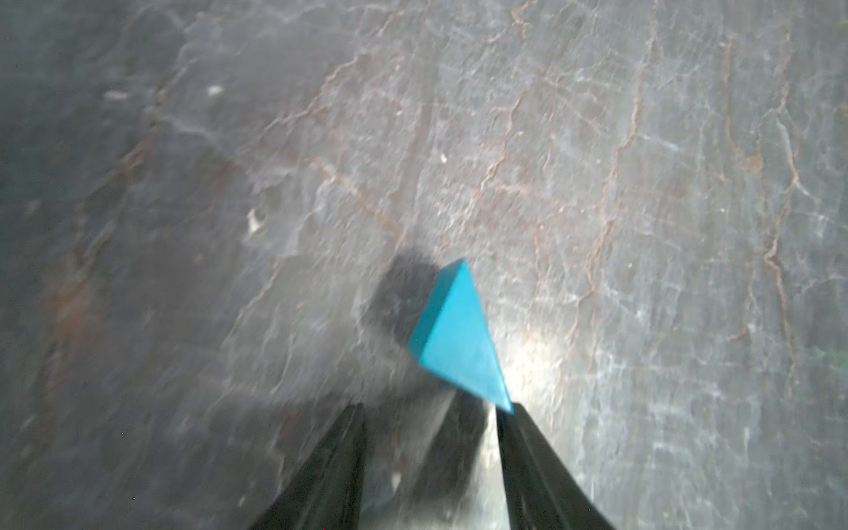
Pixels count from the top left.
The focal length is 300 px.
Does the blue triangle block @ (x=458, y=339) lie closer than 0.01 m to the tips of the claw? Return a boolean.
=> false
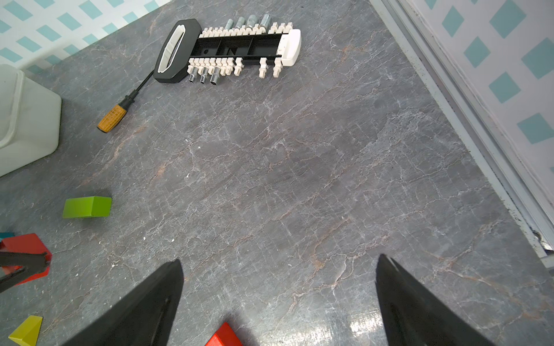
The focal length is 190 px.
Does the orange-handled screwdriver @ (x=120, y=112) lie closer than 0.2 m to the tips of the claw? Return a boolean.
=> false
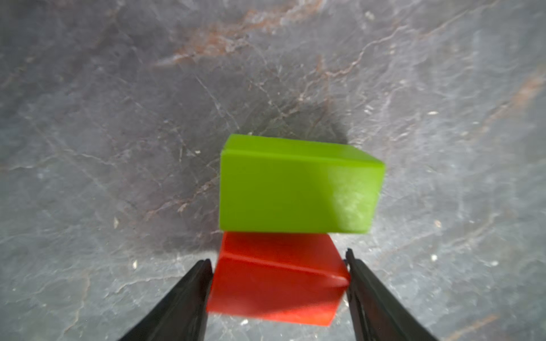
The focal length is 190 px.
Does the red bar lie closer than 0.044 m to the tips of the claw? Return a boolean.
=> true
